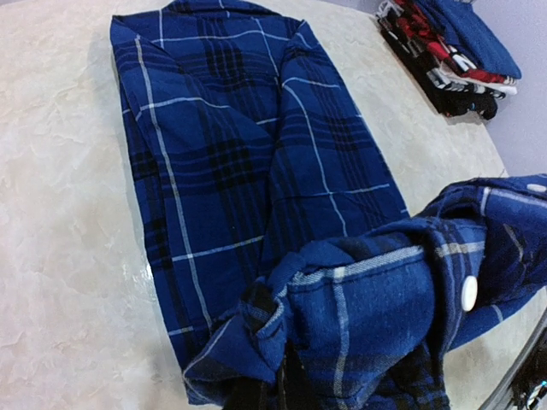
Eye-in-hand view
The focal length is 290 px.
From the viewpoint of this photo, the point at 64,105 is 22 cm away.
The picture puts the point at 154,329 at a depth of 19 cm.
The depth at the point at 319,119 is 28 cm.
